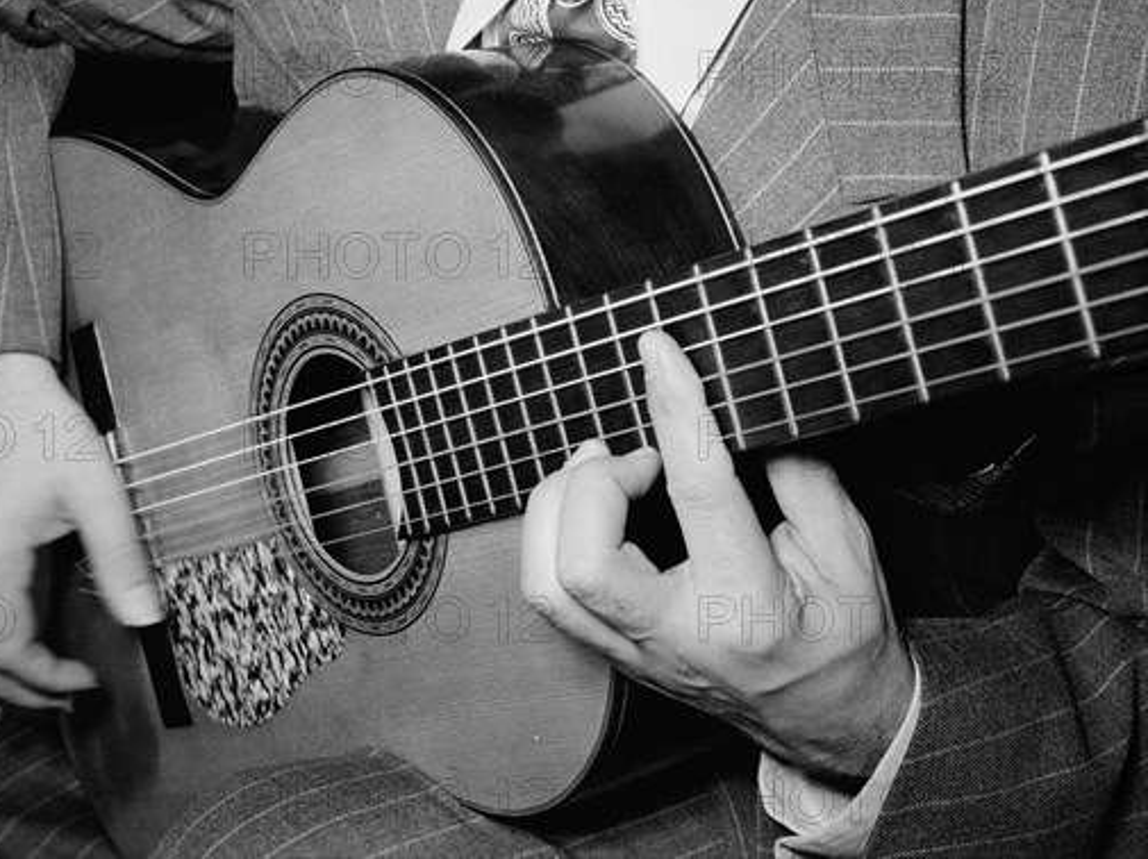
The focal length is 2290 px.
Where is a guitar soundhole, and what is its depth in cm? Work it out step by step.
Pixel: (337, 466)
Endpoints: (296, 301), (378, 632)
Span in the image = sqrt((378 - 296)^2 + (632 - 301)^2) = 341 px
Physical span ≈ 13.0 cm
Depth = focal length * physical span / span in the image = 2290 * 13.0 / 341 = 87.3 cm
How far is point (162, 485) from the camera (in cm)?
93.0
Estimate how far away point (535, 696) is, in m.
0.80
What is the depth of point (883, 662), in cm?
76.3
